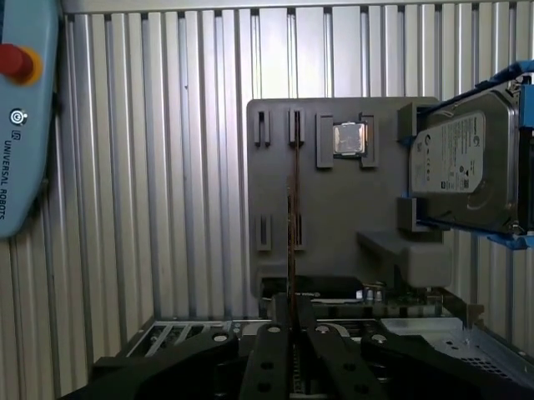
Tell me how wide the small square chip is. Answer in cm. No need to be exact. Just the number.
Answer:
3
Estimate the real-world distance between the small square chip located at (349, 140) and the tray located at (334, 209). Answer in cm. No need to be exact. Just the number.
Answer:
7
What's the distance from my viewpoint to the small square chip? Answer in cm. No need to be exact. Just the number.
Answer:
34
